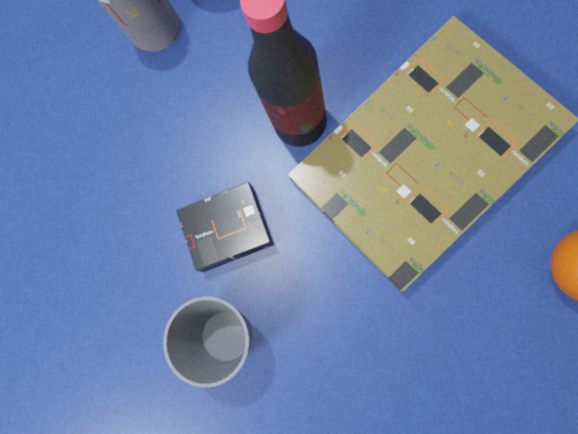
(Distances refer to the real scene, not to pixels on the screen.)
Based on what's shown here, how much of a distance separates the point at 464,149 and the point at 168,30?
353 millimetres

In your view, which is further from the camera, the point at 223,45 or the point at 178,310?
the point at 223,45

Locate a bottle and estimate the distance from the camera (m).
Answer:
(284, 73), 0.399 m

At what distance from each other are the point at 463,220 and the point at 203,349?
296 mm

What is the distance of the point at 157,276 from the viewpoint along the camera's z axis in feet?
1.815

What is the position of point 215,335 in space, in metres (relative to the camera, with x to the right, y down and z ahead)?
(-0.078, 0.125, 0.530)

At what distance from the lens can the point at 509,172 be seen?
497 mm

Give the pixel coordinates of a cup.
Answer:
(207,341)

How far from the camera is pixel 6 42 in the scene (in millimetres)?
629

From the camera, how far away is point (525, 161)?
49.7cm

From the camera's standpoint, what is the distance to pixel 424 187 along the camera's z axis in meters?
0.505

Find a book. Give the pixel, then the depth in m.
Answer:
(431, 151), 0.511 m

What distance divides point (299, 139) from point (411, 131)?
116 millimetres

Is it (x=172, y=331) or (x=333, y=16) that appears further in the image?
(x=333, y=16)

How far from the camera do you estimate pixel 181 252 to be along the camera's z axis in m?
0.554

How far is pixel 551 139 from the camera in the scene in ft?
1.630

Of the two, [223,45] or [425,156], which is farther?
[223,45]

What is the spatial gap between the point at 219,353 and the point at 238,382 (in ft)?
0.114

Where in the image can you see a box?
(224, 227)

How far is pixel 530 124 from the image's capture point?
50.2 centimetres

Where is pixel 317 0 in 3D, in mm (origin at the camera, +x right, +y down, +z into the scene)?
(33, -251, 583)
